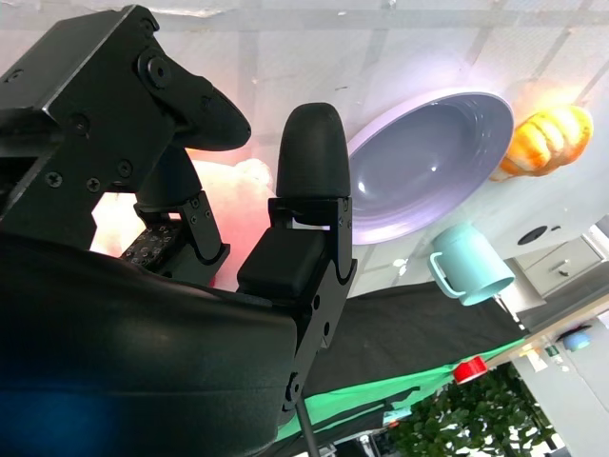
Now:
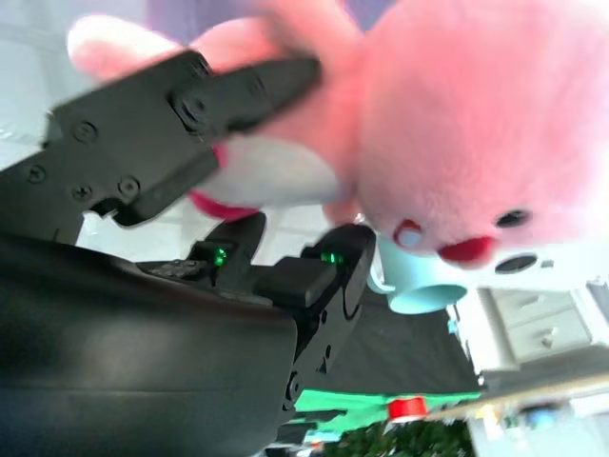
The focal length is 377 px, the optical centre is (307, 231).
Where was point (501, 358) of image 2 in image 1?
[527, 298]
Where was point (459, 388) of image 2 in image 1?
[506, 339]
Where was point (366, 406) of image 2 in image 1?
[436, 377]
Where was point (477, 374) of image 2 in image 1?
[517, 321]
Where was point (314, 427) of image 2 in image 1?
[391, 408]
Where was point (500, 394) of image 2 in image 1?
[537, 331]
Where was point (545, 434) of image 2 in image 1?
[584, 352]
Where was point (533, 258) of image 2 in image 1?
[544, 227]
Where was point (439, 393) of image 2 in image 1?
[491, 348]
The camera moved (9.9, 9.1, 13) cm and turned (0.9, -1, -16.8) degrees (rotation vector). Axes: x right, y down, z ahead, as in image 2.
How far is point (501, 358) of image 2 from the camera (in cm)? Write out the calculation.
Match in image 1: (527, 298)
Lens distortion: small
Corrected for the turn = (527, 298) rotated by (-0.9, 1, 16.8) degrees = (507, 367)
Parallax in y = 367 - 358 = 9 px, too small to triangulate
Depth ≈ 182.0 cm
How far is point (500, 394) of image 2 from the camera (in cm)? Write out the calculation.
Match in image 1: (537, 331)
Lens distortion: small
Corrected for the turn = (537, 331) rotated by (-0.9, 1, 16.8) degrees = (507, 403)
Parallax in y = 403 - 394 = 9 px, too small to triangulate
Depth ≈ 184.5 cm
